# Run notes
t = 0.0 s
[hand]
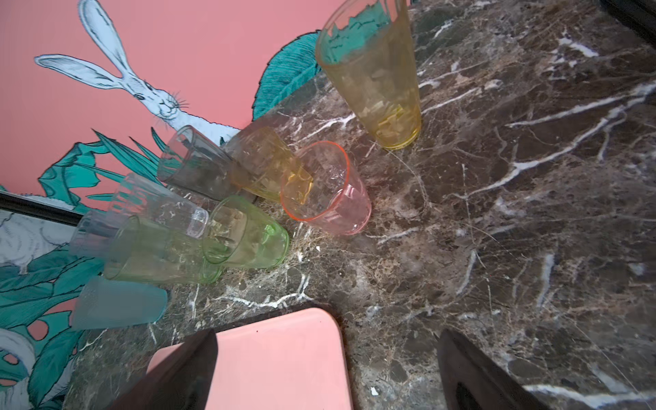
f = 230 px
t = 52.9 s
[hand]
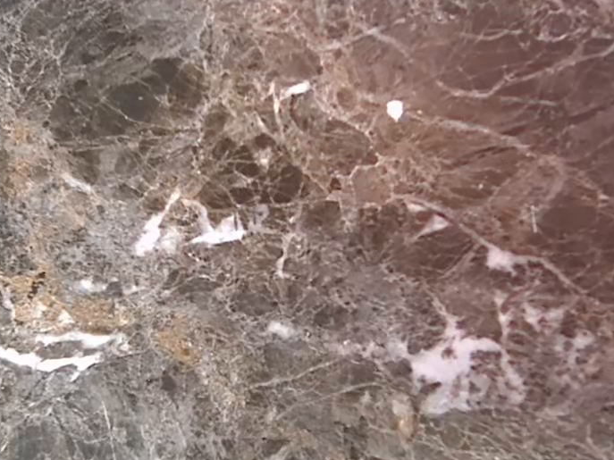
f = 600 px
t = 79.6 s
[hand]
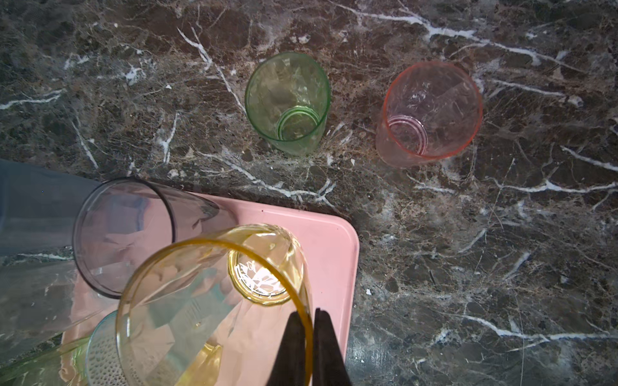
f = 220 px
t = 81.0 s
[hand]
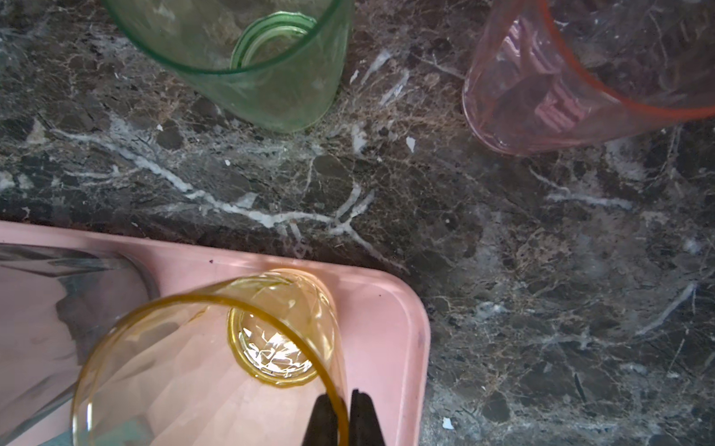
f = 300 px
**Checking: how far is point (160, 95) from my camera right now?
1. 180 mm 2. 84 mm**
1

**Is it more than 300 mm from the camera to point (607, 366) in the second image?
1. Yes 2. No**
2

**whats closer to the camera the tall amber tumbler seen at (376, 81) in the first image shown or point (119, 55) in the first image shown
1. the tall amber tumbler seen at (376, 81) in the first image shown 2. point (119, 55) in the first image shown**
1

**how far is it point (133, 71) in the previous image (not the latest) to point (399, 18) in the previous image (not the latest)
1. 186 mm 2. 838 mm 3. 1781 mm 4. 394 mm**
4

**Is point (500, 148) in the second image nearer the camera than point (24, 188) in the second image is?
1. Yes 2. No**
1

